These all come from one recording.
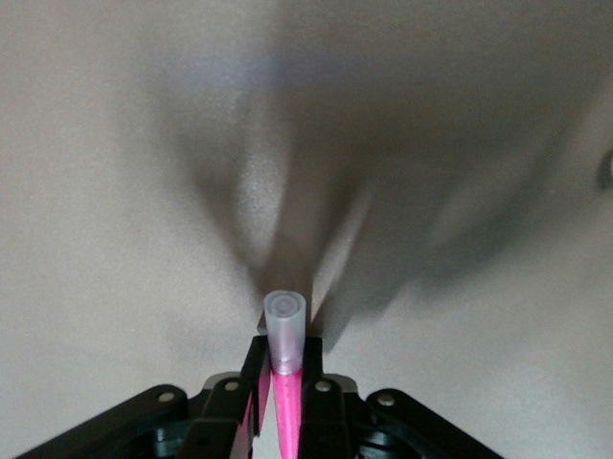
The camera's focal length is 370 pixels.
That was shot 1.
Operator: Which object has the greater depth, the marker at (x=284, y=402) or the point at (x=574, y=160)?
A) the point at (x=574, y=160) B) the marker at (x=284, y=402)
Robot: B) the marker at (x=284, y=402)
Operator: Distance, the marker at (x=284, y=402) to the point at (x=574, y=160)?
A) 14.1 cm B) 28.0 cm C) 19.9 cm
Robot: A) 14.1 cm
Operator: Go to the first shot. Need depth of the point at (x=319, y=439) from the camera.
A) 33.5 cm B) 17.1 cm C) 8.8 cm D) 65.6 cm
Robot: C) 8.8 cm
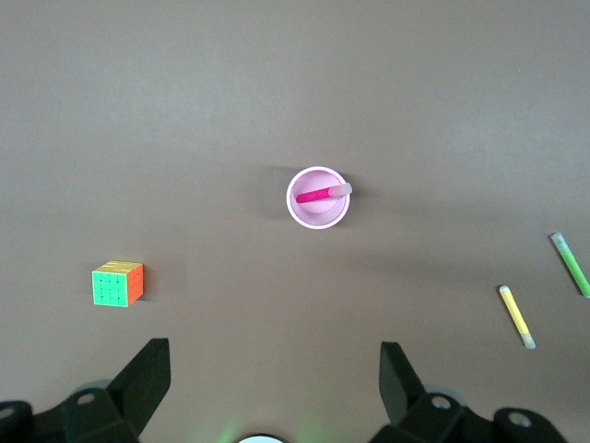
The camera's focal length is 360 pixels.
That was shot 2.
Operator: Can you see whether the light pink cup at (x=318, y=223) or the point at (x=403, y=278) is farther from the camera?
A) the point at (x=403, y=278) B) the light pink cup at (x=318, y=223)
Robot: A) the point at (x=403, y=278)
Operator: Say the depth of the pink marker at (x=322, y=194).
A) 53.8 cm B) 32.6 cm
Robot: A) 53.8 cm
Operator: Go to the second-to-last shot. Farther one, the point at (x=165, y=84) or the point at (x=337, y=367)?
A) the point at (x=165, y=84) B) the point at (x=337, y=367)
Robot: B) the point at (x=337, y=367)
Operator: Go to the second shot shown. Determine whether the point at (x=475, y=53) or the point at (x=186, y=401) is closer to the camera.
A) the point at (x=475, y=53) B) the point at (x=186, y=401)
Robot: A) the point at (x=475, y=53)
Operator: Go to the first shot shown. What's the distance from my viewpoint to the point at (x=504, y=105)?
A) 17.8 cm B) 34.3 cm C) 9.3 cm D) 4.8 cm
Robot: C) 9.3 cm
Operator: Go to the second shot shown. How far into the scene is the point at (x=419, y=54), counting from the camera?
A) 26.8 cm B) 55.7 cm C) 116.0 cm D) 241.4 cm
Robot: B) 55.7 cm
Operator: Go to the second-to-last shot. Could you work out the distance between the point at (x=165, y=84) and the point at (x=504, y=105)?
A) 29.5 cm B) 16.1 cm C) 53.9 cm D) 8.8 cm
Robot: D) 8.8 cm
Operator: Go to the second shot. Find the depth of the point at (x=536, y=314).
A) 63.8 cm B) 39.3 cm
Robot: A) 63.8 cm
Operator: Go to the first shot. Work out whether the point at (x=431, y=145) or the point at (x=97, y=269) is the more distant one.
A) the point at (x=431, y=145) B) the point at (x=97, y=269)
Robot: B) the point at (x=97, y=269)
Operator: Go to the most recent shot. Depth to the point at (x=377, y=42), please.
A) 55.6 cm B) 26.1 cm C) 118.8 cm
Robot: A) 55.6 cm
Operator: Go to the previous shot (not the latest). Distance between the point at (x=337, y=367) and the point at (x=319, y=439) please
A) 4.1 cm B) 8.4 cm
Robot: B) 8.4 cm
